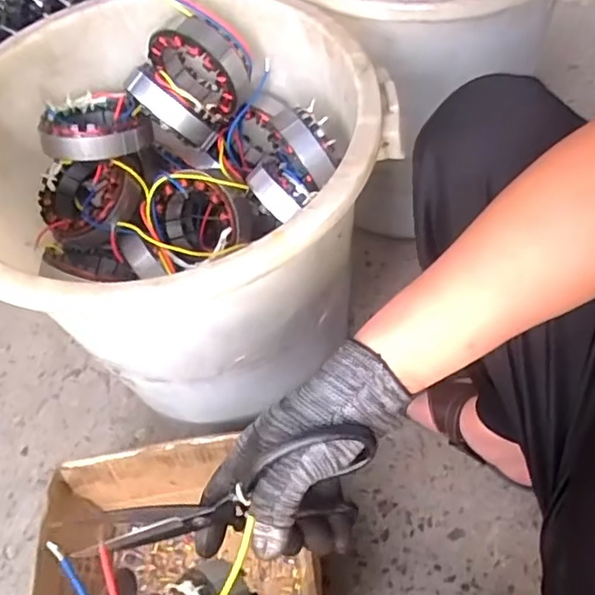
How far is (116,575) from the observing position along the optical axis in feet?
1.229

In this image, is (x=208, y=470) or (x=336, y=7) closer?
(x=336, y=7)

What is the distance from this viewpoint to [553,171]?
383 millimetres

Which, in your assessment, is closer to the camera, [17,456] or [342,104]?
[342,104]

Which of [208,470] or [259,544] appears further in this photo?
[208,470]

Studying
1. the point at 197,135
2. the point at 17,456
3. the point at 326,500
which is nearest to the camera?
the point at 326,500

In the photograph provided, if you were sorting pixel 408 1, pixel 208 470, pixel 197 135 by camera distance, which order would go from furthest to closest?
pixel 208 470, pixel 197 135, pixel 408 1

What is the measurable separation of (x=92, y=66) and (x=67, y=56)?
31 mm

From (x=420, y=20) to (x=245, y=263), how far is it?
0.343m

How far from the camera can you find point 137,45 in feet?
2.189

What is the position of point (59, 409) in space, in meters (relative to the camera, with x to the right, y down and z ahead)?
(-0.359, 0.168, 0.928)

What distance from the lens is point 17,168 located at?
0.656m

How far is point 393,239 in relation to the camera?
0.997m

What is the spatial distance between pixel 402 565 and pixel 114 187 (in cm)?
57.9

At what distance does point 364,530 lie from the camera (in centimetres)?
78.0

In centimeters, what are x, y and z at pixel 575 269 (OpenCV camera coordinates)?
(18.1, -1.8, 37.3)

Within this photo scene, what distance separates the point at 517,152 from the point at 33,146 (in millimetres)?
509

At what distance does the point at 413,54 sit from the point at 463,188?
22.8 centimetres

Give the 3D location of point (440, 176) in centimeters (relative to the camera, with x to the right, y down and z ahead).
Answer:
(12.2, -10.3, 49.2)

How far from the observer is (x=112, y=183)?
640 millimetres

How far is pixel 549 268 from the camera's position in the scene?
372mm

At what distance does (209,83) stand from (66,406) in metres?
0.537

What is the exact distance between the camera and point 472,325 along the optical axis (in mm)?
386
